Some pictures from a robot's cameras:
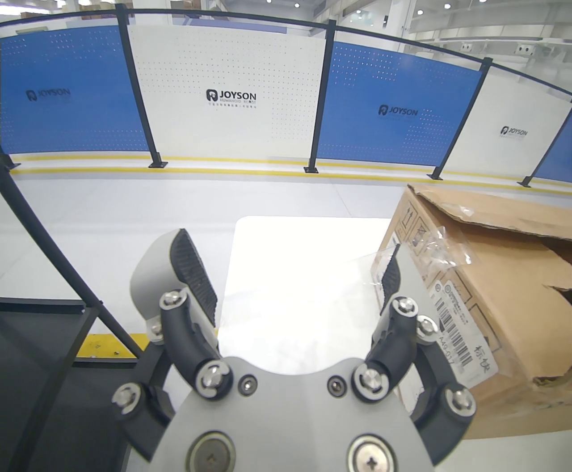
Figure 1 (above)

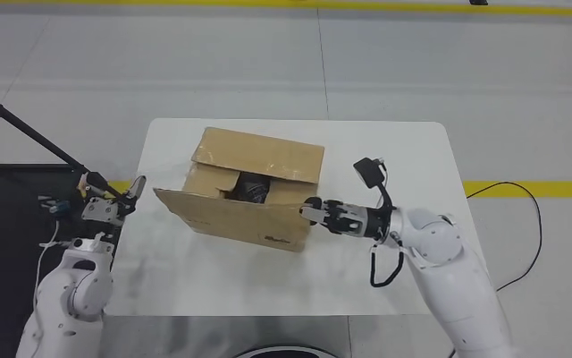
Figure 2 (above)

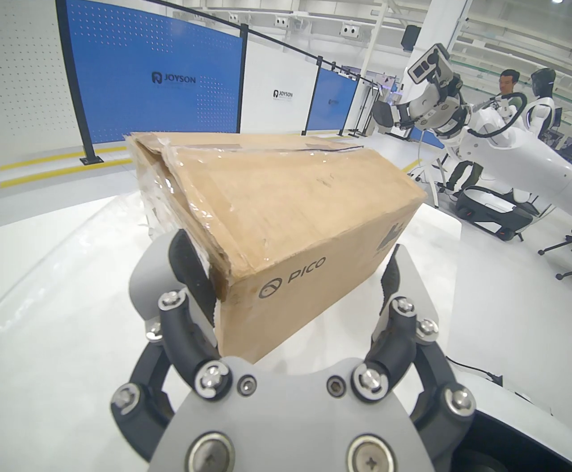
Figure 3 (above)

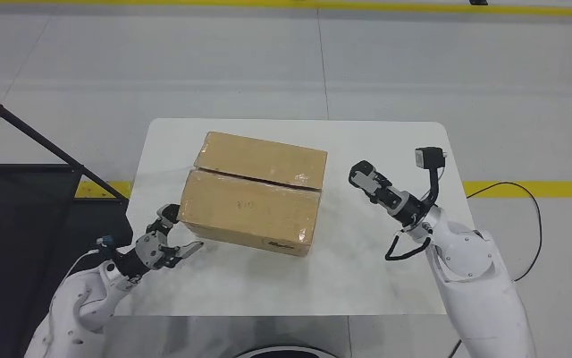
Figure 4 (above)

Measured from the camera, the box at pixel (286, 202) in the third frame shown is 0.16 m away.
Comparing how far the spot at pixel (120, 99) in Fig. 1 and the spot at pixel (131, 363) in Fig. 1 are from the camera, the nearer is the spot at pixel (131, 363) in Fig. 1.
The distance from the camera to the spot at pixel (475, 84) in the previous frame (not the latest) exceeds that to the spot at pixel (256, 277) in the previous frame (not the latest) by 4.47 m.
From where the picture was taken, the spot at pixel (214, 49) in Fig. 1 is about 1.50 m away.
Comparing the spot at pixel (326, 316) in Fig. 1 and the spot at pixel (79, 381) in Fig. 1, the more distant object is the spot at pixel (79, 381) in Fig. 1.
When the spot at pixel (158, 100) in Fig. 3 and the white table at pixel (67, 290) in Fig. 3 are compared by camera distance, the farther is the spot at pixel (158, 100) in Fig. 3.
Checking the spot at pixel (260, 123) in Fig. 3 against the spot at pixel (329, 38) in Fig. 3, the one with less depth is the spot at pixel (260, 123) in Fig. 3.
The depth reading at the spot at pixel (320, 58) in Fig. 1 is 1.60 m.
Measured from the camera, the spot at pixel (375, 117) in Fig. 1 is 1.95 m away.
